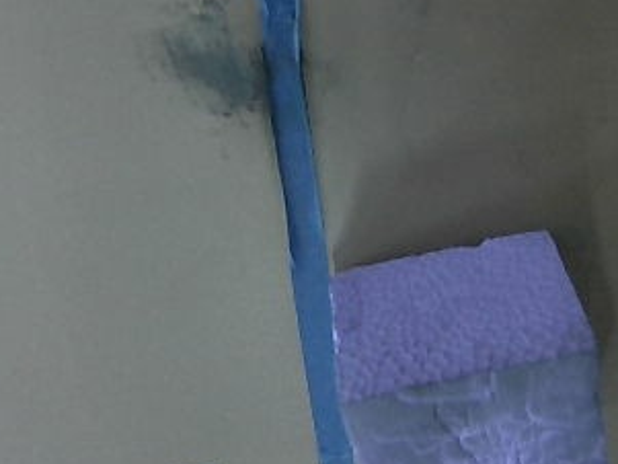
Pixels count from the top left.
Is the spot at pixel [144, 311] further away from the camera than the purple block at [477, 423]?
Yes.
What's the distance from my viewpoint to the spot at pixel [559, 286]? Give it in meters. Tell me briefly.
The spot at pixel [559, 286] sits 0.223m from the camera.
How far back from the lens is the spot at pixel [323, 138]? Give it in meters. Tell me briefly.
The spot at pixel [323, 138] has a depth from the camera of 0.241m.
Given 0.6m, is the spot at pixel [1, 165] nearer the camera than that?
Yes.
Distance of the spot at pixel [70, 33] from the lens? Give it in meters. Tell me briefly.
From where the picture was taken, the spot at pixel [70, 33] is about 0.233m away.
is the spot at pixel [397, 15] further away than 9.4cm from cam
Yes.
